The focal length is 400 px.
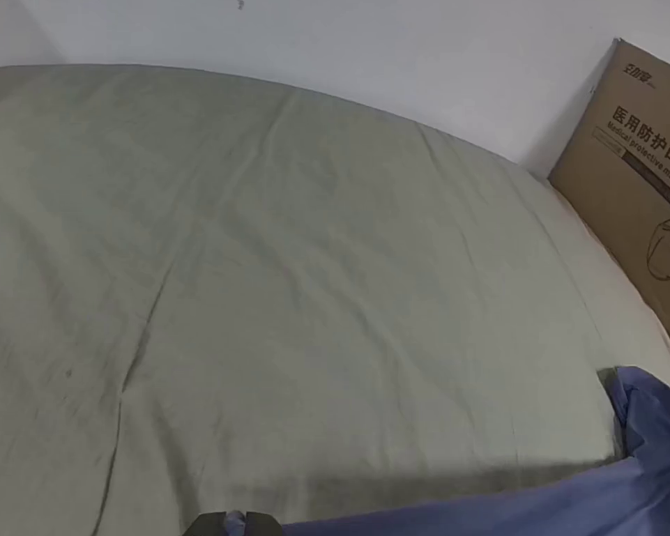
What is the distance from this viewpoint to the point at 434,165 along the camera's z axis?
0.68 metres

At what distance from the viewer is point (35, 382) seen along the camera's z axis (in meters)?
0.17

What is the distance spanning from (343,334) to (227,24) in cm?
74.4

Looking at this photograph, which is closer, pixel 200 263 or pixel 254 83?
pixel 200 263

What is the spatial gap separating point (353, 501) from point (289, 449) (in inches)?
1.79

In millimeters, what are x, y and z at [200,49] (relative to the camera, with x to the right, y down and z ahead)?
(-251, -477, 740)

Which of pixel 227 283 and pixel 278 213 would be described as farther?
pixel 278 213

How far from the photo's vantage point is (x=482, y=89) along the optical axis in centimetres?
91.0

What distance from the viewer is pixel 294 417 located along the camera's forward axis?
0.21 m

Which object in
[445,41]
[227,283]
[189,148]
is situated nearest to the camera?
[227,283]

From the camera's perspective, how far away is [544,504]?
0.654 ft

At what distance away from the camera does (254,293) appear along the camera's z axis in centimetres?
28.0

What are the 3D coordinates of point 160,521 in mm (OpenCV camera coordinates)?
(-77, 116, 143)

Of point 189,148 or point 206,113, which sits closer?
point 189,148

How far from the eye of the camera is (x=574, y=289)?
1.750ft

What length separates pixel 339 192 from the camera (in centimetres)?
45.6

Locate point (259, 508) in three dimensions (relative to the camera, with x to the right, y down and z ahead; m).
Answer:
(-0.033, 0.117, 0.167)

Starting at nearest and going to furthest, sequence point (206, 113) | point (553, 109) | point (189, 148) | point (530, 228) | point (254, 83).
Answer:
1. point (189, 148)
2. point (206, 113)
3. point (530, 228)
4. point (254, 83)
5. point (553, 109)

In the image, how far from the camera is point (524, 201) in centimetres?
74.9

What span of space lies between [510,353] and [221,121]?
457mm

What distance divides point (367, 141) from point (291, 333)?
0.46 meters

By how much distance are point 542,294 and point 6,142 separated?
668mm

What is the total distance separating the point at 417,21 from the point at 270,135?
20.91 inches
